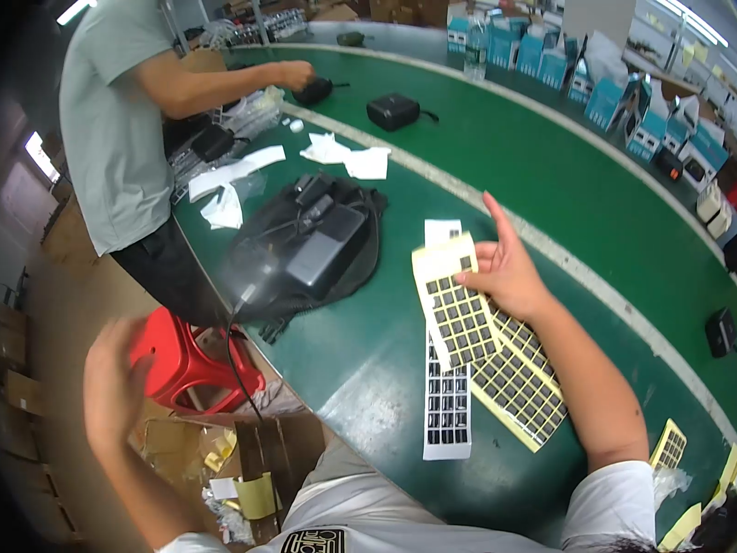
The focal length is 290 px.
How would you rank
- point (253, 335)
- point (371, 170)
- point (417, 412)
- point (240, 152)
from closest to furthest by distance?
1. point (417, 412)
2. point (253, 335)
3. point (371, 170)
4. point (240, 152)

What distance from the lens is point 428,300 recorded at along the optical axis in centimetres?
36.4

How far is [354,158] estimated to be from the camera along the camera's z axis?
1.713 ft

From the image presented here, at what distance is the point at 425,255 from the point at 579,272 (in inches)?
10.15

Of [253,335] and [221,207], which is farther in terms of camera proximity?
[221,207]

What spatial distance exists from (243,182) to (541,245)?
1.937ft

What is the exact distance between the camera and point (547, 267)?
1.213ft

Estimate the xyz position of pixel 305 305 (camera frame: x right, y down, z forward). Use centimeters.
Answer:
(-8.9, 4.0, 39.2)

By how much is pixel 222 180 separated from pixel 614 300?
2.650ft

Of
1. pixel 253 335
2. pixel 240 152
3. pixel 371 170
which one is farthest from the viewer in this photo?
pixel 240 152

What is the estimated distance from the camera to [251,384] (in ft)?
3.349

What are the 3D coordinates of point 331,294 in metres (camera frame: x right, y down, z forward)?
(-0.052, 0.026, 0.400)

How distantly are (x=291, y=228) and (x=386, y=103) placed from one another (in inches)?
14.08

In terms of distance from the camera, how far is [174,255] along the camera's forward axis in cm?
51.9

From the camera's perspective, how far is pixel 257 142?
0.614 meters

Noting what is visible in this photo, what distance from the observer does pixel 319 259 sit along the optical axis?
1.220 feet

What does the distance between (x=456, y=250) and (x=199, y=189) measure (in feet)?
1.872

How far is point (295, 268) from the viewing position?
0.369 m

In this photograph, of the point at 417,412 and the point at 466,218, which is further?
the point at 466,218

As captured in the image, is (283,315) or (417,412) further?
(283,315)

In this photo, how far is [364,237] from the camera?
0.432 m

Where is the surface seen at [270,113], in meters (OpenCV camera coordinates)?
(-0.274, -0.439, 0.647)

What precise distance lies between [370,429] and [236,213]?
0.449 metres
